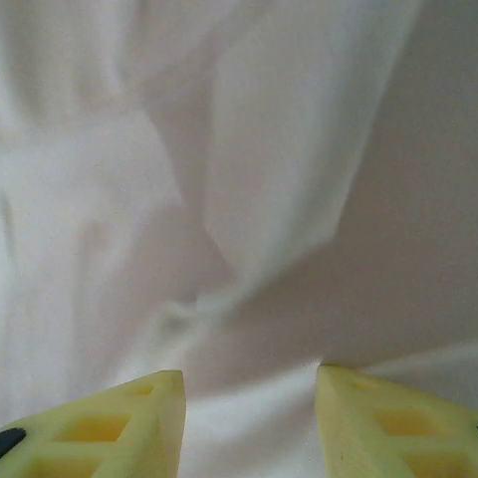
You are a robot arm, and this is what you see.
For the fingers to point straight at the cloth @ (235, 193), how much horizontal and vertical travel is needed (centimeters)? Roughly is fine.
In the wrist camera view, aligning the jaws with the cloth takes a move of 0cm to the left and 4cm up.
